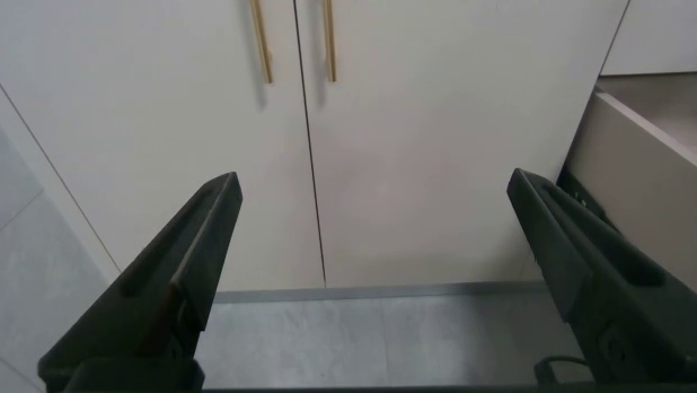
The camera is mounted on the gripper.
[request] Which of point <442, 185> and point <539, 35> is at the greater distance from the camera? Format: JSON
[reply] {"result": "point <442, 185>"}
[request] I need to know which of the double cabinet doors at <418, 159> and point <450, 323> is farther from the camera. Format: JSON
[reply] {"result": "point <450, 323>"}
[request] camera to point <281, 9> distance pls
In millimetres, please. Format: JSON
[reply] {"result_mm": 419}
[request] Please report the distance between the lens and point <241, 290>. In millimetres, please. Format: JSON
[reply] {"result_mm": 735}
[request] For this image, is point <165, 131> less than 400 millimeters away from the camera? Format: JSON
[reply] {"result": false}
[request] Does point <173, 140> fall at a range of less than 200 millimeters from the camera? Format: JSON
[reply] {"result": false}
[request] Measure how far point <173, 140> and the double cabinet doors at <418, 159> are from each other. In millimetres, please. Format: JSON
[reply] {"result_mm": 361}
